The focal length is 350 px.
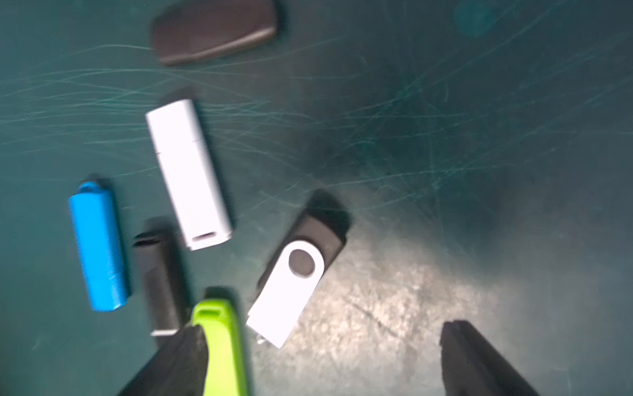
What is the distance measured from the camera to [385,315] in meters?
0.14

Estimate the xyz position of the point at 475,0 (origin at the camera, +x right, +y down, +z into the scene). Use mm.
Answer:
(54, -63, 112)

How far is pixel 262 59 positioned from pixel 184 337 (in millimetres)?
94

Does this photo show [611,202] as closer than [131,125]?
Yes

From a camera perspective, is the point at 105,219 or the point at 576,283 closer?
the point at 576,283

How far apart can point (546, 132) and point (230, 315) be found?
14.0 cm

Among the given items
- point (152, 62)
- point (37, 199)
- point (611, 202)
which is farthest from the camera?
point (37, 199)

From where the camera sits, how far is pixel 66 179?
0.551ft

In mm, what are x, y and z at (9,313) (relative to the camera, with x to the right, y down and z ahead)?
(-164, 56, 194)

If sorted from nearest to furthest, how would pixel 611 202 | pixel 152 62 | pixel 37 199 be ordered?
1. pixel 611 202
2. pixel 152 62
3. pixel 37 199

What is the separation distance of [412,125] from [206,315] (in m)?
0.11

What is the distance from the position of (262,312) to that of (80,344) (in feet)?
0.36

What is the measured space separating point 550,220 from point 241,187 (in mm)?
116

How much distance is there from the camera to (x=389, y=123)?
128mm

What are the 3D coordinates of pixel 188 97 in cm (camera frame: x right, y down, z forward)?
(-5.5, -4.0, 14.5)

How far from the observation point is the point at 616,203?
117 millimetres

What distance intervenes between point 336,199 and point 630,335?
0.11 m

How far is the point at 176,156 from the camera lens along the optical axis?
5.74 inches

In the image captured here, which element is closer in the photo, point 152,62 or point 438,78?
point 438,78

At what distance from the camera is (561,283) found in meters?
0.13

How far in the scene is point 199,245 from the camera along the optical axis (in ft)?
0.49

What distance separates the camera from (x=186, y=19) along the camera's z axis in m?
0.13

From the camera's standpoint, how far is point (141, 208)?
0.16 m
